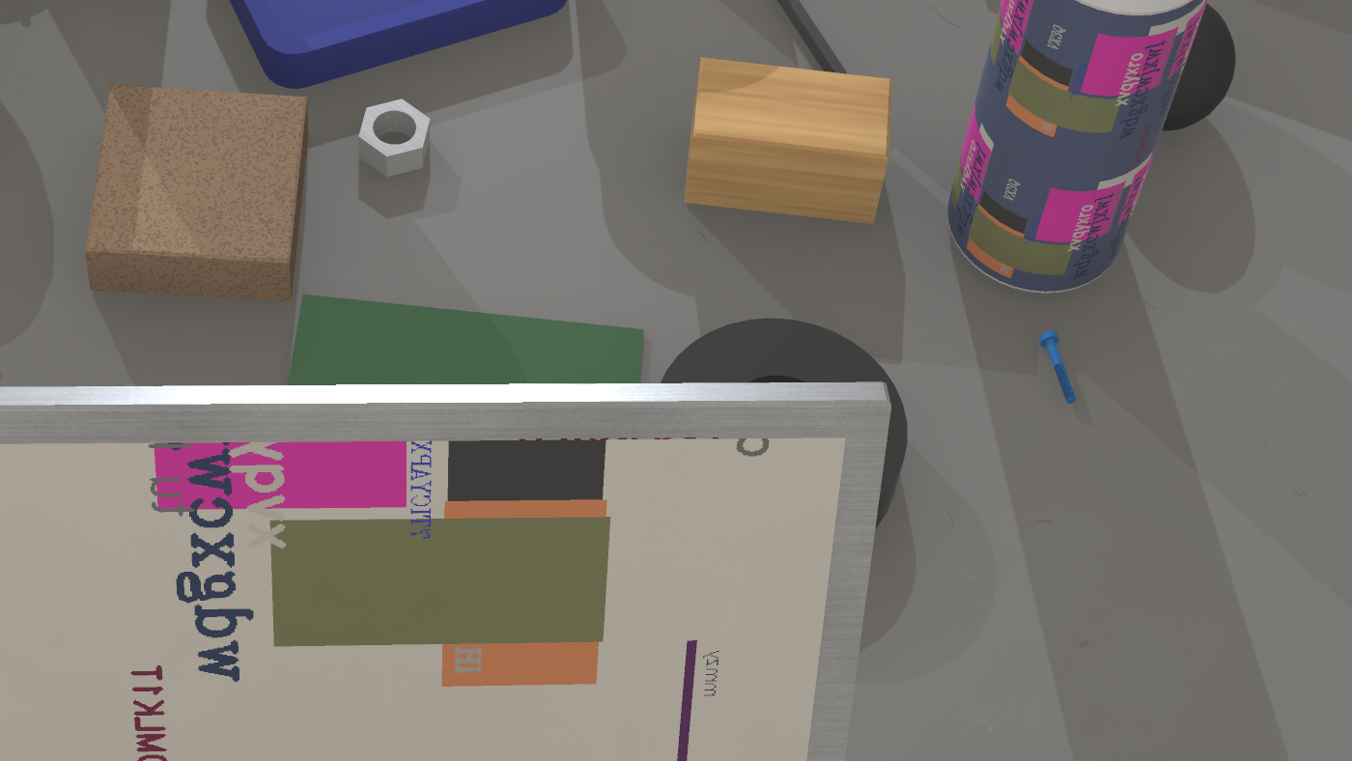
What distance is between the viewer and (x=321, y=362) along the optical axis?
0.84 meters

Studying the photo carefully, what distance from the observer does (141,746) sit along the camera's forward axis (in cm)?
66.7

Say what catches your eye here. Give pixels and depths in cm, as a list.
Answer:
- nut (394, 122): 89.2 cm
- bolt (1057, 363): 86.4 cm

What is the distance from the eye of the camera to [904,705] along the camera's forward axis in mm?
803

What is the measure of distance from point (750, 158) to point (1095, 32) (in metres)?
0.13

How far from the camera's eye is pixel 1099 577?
2.723ft

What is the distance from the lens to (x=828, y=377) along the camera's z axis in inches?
32.93

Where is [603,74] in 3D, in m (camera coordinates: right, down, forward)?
(-0.022, -0.094, 0.914)

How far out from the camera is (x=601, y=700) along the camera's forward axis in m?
0.67

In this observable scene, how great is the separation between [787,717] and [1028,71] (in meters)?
0.22

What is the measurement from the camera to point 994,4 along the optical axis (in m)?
0.94

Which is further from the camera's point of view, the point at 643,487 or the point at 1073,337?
the point at 1073,337

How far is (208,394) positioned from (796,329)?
26.6cm

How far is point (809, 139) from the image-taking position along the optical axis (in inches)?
34.04

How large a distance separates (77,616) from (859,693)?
0.24 metres

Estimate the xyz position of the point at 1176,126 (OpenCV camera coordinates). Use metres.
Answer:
(0.151, -0.077, 0.903)

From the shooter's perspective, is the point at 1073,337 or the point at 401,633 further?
the point at 1073,337

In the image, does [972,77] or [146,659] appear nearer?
[146,659]
